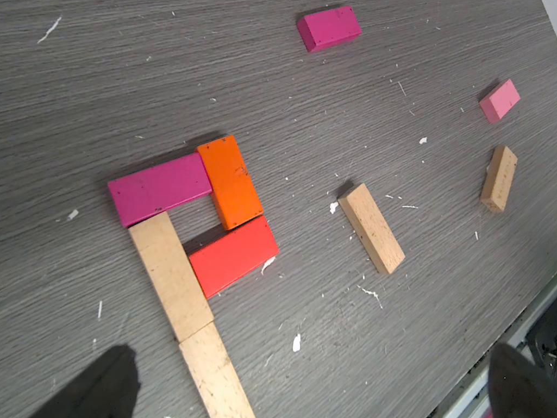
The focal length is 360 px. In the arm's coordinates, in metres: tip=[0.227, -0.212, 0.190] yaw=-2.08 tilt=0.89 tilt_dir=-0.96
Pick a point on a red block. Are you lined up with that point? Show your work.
Red block: pixel (231, 257)
Where the gripper would land if lowered straight down: (183, 318)
Offset right in the picture ≈ 0.028 m
Offset up in the picture ≈ 0.036 m
Picture right, in the arm's axes = (cos(yaw), sin(yaw)) = (cos(-2.08), sin(-2.08)) = (-0.487, -0.873)
Picture up, in the arm's axes = (-sin(yaw), cos(yaw)) = (0.873, -0.487)
Move = offset right * picture right + offset up * picture up = 0.028 * (-0.487, -0.873) + 0.036 * (0.873, -0.487) = (0.018, -0.042) m
Goal = tip + move = (0.227, -0.212) + (0.018, -0.042) = (0.245, -0.254) m
Length of the move = sqrt(0.018^2 + (-0.042)^2) = 0.046 m
Lined up (within 0.02 m)? 0.046 >= 0.02, so no
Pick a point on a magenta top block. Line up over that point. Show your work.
Magenta top block: pixel (161, 189)
Where the gripper would land if lowered straight down: (183, 318)
Offset right in the picture ≈ -0.023 m
Offset up in the picture ≈ 0.076 m
Picture right, in the arm's axes = (cos(yaw), sin(yaw)) = (cos(-2.08), sin(-2.08)) = (-0.487, -0.873)
Picture up, in the arm's axes = (-sin(yaw), cos(yaw)) = (0.873, -0.487)
Move = offset right * picture right + offset up * picture up = -0.023 * (-0.487, -0.873) + 0.076 * (0.873, -0.487) = (0.078, -0.017) m
Goal = tip + move = (0.227, -0.212) + (0.078, -0.017) = (0.305, -0.229) m
Length of the move = sqrt(0.078^2 + (-0.017)^2) = 0.080 m
Lined up before moving (within 0.02 m)? 0.080 >= 0.02, so no
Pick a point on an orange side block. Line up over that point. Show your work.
Orange side block: pixel (231, 182)
Where the gripper would land if lowered straight down: (183, 318)
Offset right in the picture ≈ 0.024 m
Offset up in the picture ≈ 0.086 m
Picture right, in the arm's axes = (cos(yaw), sin(yaw)) = (cos(-2.08), sin(-2.08)) = (-0.487, -0.873)
Picture up, in the arm's axes = (-sin(yaw), cos(yaw)) = (0.873, -0.487)
Move = offset right * picture right + offset up * picture up = 0.024 * (-0.487, -0.873) + 0.086 * (0.873, -0.487) = (0.063, -0.063) m
Goal = tip + move = (0.227, -0.212) + (0.063, -0.063) = (0.290, -0.275) m
Length of the move = sqrt(0.063^2 + (-0.063)^2) = 0.089 m
Lined up before moving (within 0.02 m)? 0.089 >= 0.02, so no
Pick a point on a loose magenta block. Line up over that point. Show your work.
Loose magenta block: pixel (329, 29)
Where the gripper would land if lowered straight down: (183, 318)
Offset right in the picture ≈ 0.108 m
Offset up in the picture ≈ 0.232 m
Picture right, in the arm's axes = (cos(yaw), sin(yaw)) = (cos(-2.08), sin(-2.08)) = (-0.487, -0.873)
Picture up, in the arm's axes = (-sin(yaw), cos(yaw)) = (0.873, -0.487)
Move = offset right * picture right + offset up * picture up = 0.108 * (-0.487, -0.873) + 0.232 * (0.873, -0.487) = (0.150, -0.207) m
Goal = tip + move = (0.227, -0.212) + (0.150, -0.207) = (0.377, -0.419) m
Length of the move = sqrt(0.150^2 + (-0.207)^2) = 0.256 m
Lined up before moving (within 0.02 m)? 0.256 >= 0.02, so no
